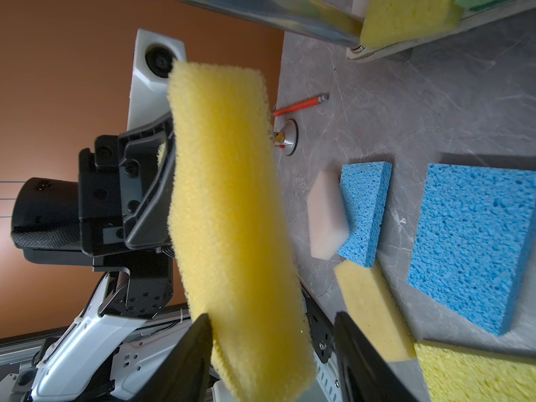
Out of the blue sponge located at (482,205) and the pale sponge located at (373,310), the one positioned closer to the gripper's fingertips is the blue sponge.
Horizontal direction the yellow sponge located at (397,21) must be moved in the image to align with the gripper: left.
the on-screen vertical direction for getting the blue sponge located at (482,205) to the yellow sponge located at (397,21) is up
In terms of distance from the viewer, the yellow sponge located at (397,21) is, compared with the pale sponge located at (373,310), closer.
